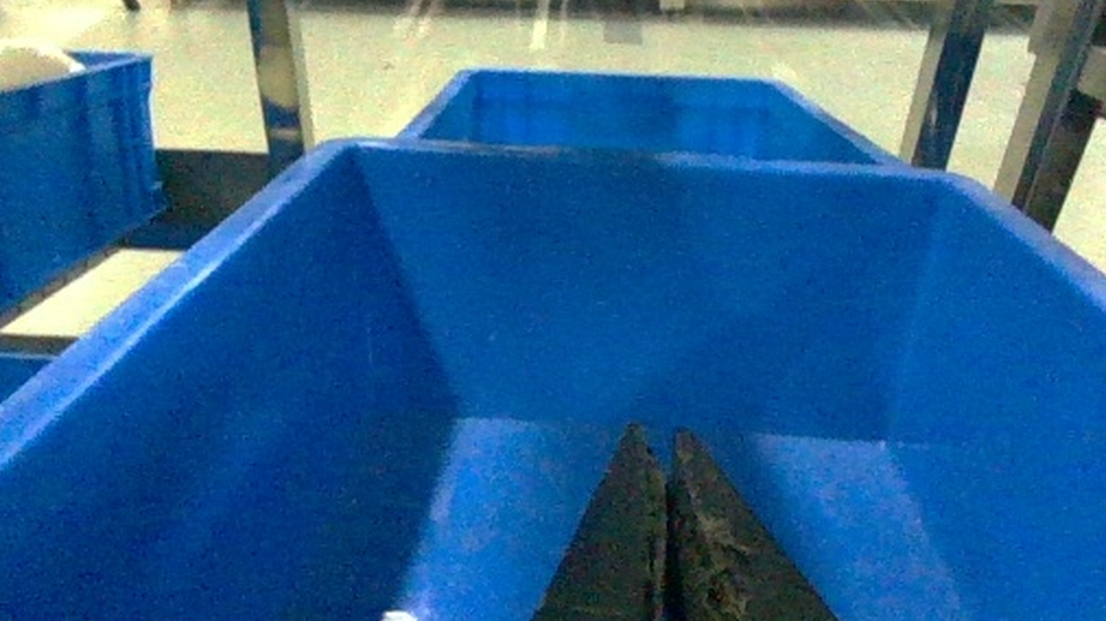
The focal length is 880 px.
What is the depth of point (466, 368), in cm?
52.6
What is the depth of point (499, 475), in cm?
48.9
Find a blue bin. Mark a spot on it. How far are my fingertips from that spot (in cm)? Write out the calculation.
Where the fingertips would meet: pixel (658, 456), depth ≈ 10.1 cm
Blue bin: pixel (639, 114), depth ≈ 90.3 cm
Ahead = object depth − fingertip depth = 90.3 − 10.1 = 80.2 cm
Right of the fingertips ≈ 5.2 cm
Down from the fingertips ≈ -17.0 cm
Total distance = √(ahead² + right² + down²) = √(80.2² + 5.2² + (-17.0)²) = 82.1 cm
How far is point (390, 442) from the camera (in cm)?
51.1
